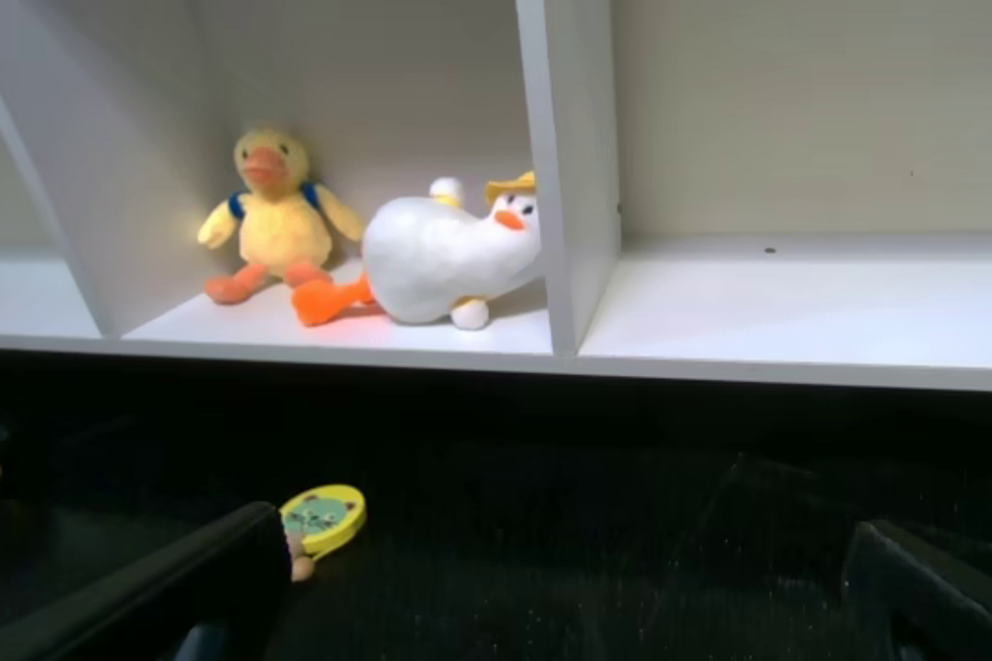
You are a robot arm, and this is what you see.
Right or left — which way should the gripper go to line up with the yellow duck plush seen at [270, 212]?
left
Should the robot shift its gripper right or left to make more space between the gripper and the white duck plush seen at [450, 259]?
right
